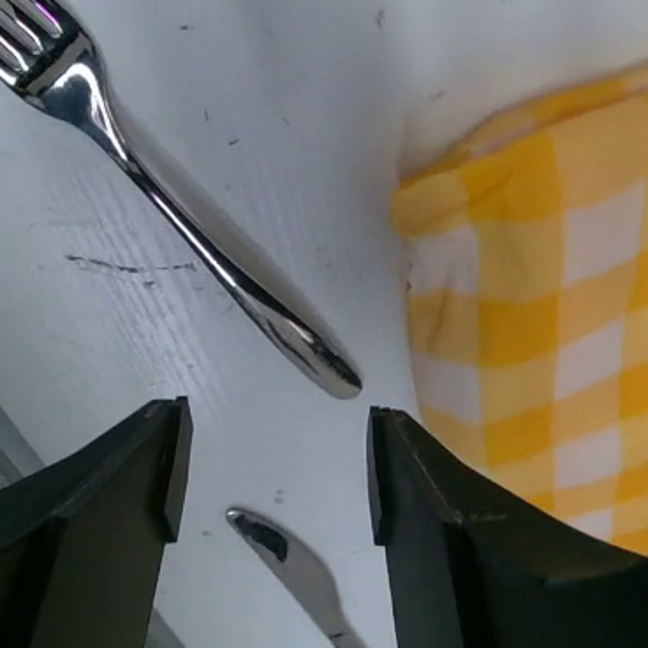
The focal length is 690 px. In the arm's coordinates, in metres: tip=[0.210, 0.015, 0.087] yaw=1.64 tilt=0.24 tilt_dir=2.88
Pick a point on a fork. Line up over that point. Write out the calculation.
Fork: pixel (152, 203)
Where the gripper would land: (262, 235)
Offset right in the image ≈ -0.032 m
Offset up in the image ≈ 0.011 m
Image right, in the arm's axes = (cos(yaw), sin(yaw)) = (cos(1.64), sin(1.64)) = (-0.069, 0.998)
Image up, in the arm's axes = (-sin(yaw), cos(yaw)) = (-0.998, -0.069)
Move = offset right × image right + offset up × image up = -0.032 × (-0.069, 0.998) + 0.011 × (-0.998, -0.069) = (-0.009, -0.033) m
Target = tip + move = (0.210, 0.015) + (-0.009, -0.033) = (0.201, -0.018) m
Distance to move = √((-0.009)² + (-0.033)²) = 0.034 m
Lined up before the move (within 0.02 m)? 0.034 ≥ 0.02, so no
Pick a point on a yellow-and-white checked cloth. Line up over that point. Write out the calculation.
Yellow-and-white checked cloth: pixel (636, 282)
Where the gripper would land: (262, 235)
Offset right in the image ≈ 0.112 m
Offset up in the image ≈ -0.008 m
Image right, in the arm's axes = (cos(yaw), sin(yaw)) = (cos(1.64), sin(1.64)) = (-0.069, 0.998)
Image up, in the arm's axes = (-sin(yaw), cos(yaw)) = (-0.998, -0.069)
Move = offset right × image right + offset up × image up = 0.112 × (-0.069, 0.998) + (-0.008) × (-0.998, -0.069) = (0.000, 0.112) m
Target = tip + move = (0.210, 0.015) + (0.000, 0.112) = (0.210, 0.127) m
Distance to move = √(0.000² + 0.112²) = 0.112 m
Lined up before the move (within 0.02 m)? 0.112 ≥ 0.02, so no
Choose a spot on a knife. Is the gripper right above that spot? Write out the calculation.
Knife: pixel (301, 573)
Where the gripper would land: (262, 235)
Offset right in the image ≈ 0.014 m
Offset up in the image ≈ -0.180 m
Image right, in the arm's axes = (cos(yaw), sin(yaw)) = (cos(1.64), sin(1.64)) = (-0.069, 0.998)
Image up, in the arm's axes = (-sin(yaw), cos(yaw)) = (-0.998, -0.069)
Move = offset right × image right + offset up × image up = 0.014 × (-0.069, 0.998) + (-0.180) × (-0.998, -0.069) = (0.179, 0.026) m
Target = tip + move = (0.210, 0.015) + (0.179, 0.026) = (0.389, 0.041) m
Distance to move = √(0.179² + 0.026²) = 0.181 m
Lined up (within 0.02 m)? 0.181 ≥ 0.02, so no
